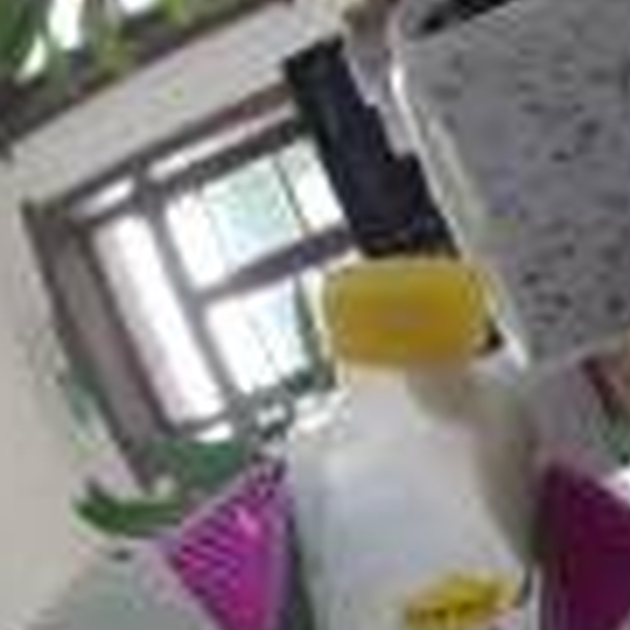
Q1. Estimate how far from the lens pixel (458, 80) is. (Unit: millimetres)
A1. It's roughly 122 mm from the lens.

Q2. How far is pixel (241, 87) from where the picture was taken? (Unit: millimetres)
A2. I'd estimate 3306 mm.

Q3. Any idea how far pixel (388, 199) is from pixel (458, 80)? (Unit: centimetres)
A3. It's about 88.8 cm.

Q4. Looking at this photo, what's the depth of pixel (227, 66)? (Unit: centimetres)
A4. 328.9 cm, roughly.

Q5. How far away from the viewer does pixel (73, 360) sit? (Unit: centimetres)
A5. Looks like 363.0 cm.

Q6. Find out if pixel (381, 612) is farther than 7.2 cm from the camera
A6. Yes.

